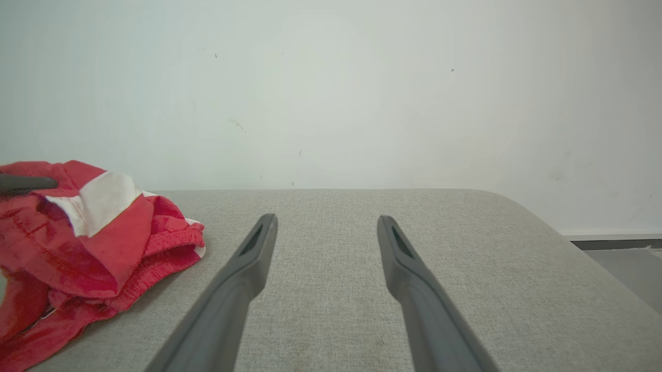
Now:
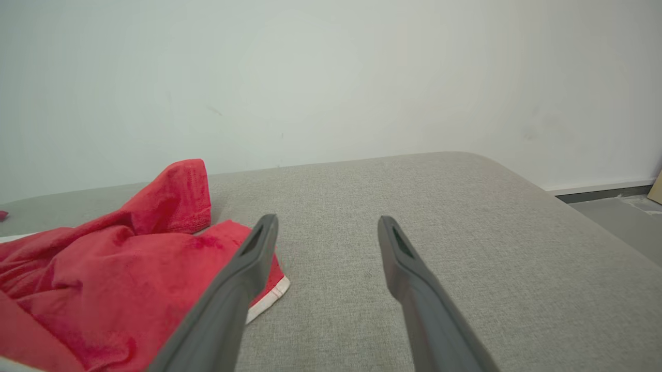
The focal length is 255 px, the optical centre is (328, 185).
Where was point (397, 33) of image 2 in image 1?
[427, 61]
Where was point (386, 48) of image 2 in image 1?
[415, 75]
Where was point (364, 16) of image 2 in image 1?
[395, 42]
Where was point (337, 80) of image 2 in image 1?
[361, 103]
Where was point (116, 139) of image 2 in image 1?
[136, 141]
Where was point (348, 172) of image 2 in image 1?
[365, 205]
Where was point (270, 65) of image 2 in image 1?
[295, 82]
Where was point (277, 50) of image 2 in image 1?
[304, 68]
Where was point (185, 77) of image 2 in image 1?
[210, 87]
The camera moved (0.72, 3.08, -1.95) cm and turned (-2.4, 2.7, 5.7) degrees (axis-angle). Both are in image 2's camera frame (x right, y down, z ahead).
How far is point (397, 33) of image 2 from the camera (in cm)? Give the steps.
In image 1: (427, 61)
Lens distortion: small
Corrected for the turn = (427, 61) rotated by (2.4, -2.7, -5.7) degrees = (402, 41)
Shift in y = 41 − 33 = 8 px, too small to triangulate
Depth ≈ 58.9 cm
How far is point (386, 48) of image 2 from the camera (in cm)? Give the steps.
In image 1: (415, 75)
Lens distortion: small
Corrected for the turn = (415, 75) rotated by (2.4, -2.7, -5.7) degrees = (392, 56)
Shift in y = 56 − 48 = 8 px, too small to triangulate
Depth ≈ 60.3 cm
